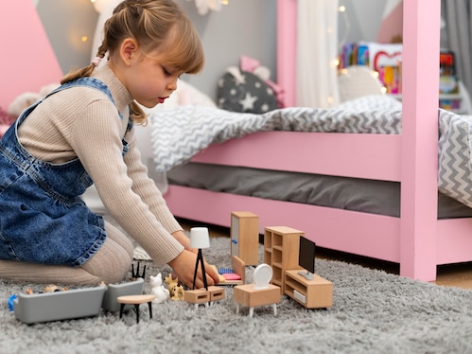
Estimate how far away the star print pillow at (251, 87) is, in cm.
277.1
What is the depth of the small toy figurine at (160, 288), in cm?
117.4
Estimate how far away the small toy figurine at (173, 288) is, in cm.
120.8
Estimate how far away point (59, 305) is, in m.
1.021
